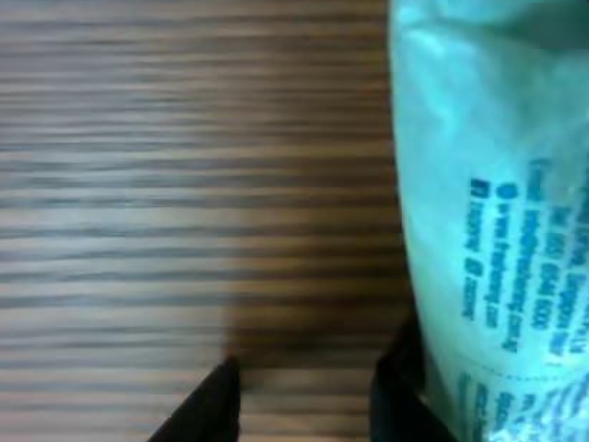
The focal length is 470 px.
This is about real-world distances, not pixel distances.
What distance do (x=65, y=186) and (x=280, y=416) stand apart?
0.223ft

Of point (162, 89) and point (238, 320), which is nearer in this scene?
point (162, 89)

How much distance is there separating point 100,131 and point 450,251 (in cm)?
5.2

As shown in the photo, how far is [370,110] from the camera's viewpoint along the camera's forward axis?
0.062 metres

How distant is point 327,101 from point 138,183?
3.1cm

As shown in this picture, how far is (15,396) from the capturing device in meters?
0.108

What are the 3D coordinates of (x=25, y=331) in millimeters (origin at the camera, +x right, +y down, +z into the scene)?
(-53, 22, 94)

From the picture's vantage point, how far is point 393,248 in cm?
7.5

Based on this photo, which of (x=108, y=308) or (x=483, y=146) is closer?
(x=483, y=146)

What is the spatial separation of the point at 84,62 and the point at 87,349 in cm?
6.0

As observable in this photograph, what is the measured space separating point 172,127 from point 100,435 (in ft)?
0.290

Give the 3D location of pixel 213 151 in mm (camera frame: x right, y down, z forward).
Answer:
(-11, -10, 67)

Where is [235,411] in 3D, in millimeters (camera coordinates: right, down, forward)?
(-12, 38, 94)

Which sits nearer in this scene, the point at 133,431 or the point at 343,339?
the point at 343,339

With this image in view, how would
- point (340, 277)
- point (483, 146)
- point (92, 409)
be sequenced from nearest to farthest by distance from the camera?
point (483, 146)
point (340, 277)
point (92, 409)

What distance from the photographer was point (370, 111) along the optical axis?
6.2 cm

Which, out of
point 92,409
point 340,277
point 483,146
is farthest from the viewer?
point 92,409

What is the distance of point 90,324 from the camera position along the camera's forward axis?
9.1cm

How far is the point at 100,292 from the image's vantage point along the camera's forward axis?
86 mm

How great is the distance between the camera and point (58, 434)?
117 mm

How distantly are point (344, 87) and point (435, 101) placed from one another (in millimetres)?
12

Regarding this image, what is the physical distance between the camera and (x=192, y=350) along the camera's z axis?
94 mm

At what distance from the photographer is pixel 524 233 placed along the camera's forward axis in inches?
2.42
